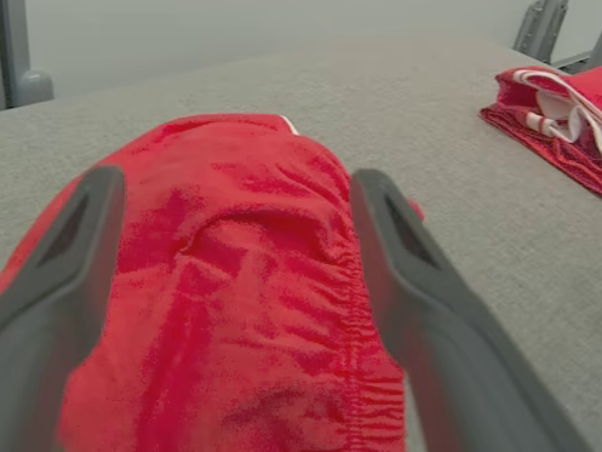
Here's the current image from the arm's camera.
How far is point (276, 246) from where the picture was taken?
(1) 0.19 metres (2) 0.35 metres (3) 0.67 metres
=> 1
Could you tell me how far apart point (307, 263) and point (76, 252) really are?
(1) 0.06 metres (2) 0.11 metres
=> 2
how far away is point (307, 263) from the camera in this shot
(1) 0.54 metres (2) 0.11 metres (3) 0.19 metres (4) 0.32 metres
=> 3
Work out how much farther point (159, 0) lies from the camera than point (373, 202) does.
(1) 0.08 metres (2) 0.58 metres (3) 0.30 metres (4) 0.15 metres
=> 2
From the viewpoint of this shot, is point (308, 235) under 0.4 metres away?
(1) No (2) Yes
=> 2
